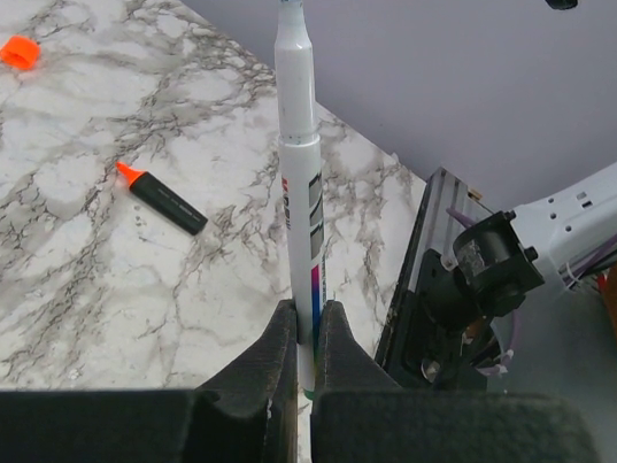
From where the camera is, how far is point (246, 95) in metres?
0.628

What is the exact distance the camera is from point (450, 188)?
746 millimetres

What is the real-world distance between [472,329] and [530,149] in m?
0.331

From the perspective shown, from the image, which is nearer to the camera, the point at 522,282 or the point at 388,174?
the point at 522,282

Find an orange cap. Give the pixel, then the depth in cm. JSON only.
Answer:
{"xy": [18, 53], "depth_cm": 45.9}

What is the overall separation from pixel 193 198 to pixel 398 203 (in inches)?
11.98

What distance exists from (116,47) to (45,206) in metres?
0.263

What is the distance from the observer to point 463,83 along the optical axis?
0.673 meters

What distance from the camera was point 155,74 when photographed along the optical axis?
564 millimetres

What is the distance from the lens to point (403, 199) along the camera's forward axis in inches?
26.14

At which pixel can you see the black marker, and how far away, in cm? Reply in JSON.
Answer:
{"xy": [169, 206], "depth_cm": 43.3}

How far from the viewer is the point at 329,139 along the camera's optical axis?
0.662 metres

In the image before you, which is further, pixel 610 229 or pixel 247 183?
pixel 247 183

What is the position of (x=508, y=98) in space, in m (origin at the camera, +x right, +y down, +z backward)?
(0.300, -0.200, -0.665)

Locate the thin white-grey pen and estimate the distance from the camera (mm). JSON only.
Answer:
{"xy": [298, 169], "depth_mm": 107}

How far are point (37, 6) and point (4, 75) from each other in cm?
13.6

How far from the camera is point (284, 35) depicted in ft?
0.305

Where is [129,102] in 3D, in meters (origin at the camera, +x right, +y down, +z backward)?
(-0.196, -0.141, -0.512)

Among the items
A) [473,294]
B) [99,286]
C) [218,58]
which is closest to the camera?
[99,286]

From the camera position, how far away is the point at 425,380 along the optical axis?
46.0 cm
